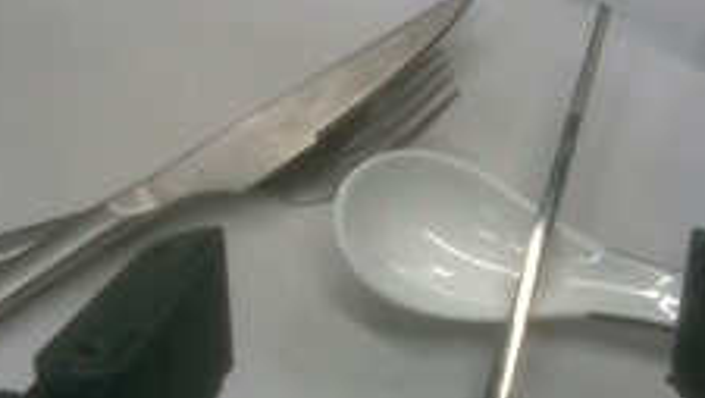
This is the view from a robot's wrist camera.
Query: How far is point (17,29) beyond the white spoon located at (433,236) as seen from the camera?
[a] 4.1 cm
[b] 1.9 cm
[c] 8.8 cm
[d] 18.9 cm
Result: c
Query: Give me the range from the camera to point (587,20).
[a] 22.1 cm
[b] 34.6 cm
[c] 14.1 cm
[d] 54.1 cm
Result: a
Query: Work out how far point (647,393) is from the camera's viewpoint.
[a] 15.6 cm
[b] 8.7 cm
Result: a
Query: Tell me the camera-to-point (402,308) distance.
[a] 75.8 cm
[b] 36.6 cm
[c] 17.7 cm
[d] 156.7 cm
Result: c
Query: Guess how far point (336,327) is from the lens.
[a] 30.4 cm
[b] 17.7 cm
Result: b
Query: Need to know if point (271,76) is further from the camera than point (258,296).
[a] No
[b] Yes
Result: b
